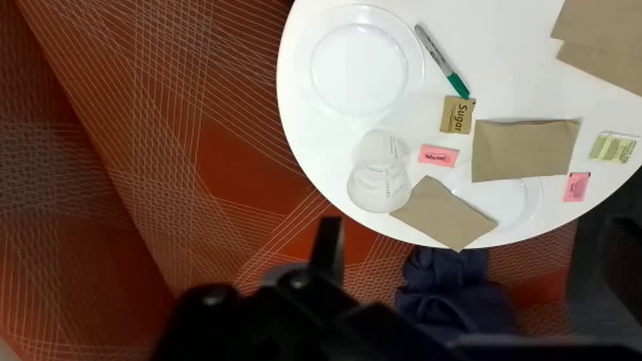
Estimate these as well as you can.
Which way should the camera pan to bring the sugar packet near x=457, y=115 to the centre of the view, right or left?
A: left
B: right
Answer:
B
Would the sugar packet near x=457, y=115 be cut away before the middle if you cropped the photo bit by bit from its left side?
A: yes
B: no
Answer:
B
